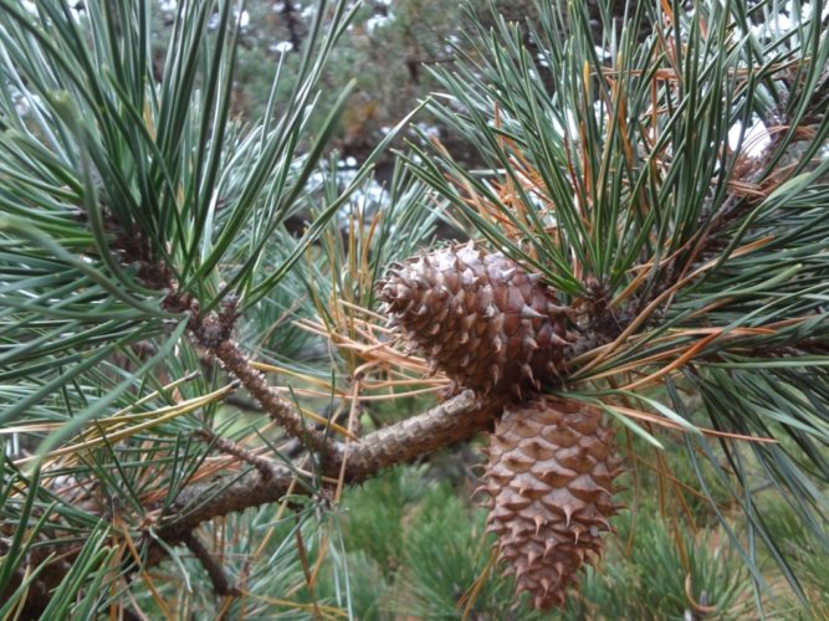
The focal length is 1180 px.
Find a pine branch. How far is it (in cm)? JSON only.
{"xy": [353, 455], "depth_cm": 51.9}
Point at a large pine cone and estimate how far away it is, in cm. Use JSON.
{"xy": [549, 492], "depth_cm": 45.1}
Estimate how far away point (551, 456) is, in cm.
45.2
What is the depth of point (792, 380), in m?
0.466
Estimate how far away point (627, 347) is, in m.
0.448
